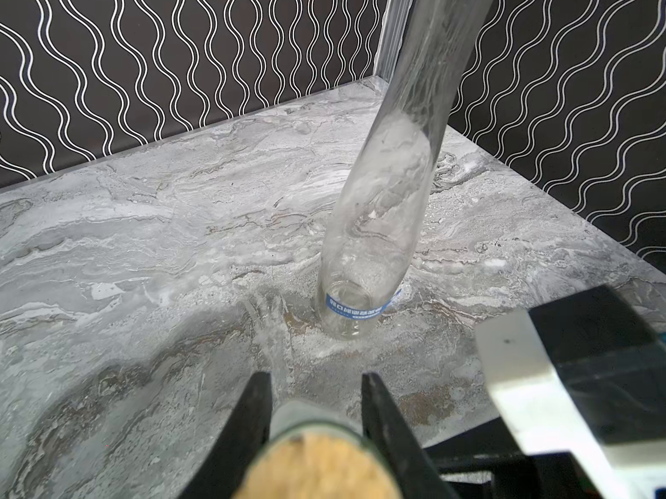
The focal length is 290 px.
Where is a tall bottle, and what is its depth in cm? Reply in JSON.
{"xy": [371, 236], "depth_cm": 19.9}
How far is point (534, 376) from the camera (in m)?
0.082
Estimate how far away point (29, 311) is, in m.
0.311
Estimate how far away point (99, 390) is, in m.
0.276
